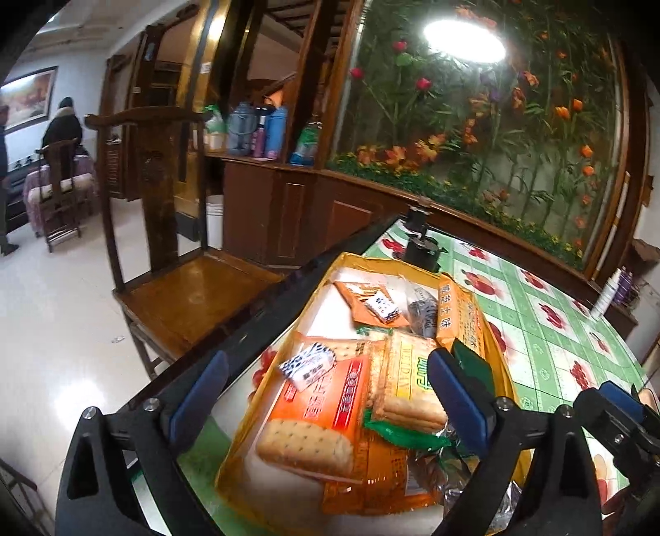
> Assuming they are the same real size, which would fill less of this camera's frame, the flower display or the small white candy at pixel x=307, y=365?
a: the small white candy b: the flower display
b
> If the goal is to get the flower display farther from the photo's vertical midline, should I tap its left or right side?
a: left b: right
a
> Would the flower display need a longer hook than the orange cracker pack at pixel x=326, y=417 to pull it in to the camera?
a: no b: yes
b
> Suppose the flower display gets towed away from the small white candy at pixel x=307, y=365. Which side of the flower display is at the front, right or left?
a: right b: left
a
